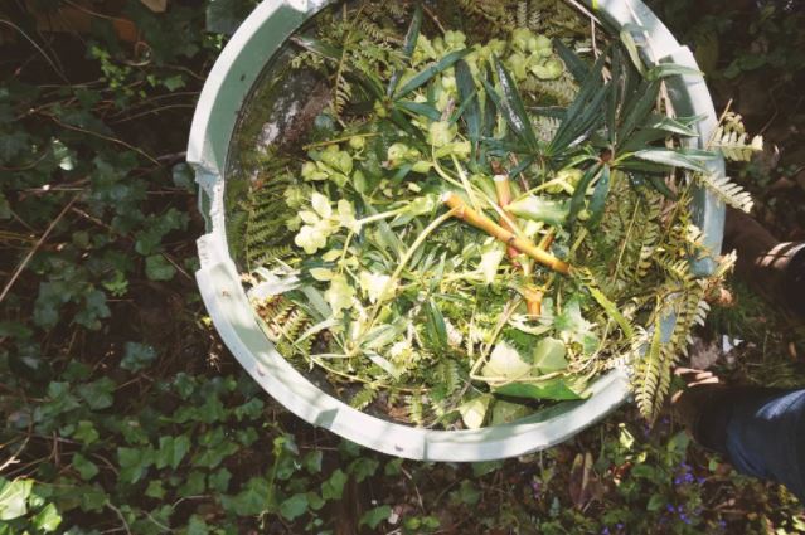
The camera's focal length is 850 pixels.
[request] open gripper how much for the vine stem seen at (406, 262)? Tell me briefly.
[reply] The vine stem seen at (406, 262) measures 7 millimetres across.
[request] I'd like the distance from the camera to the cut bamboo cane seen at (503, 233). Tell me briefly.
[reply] The range from the camera to the cut bamboo cane seen at (503, 233) is 795 millimetres.
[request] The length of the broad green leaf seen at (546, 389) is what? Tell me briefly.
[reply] Physically, the broad green leaf seen at (546, 389) is about 83 millimetres in length.
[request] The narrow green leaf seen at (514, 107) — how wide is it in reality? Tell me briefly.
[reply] The true width of the narrow green leaf seen at (514, 107) is 22 millimetres.
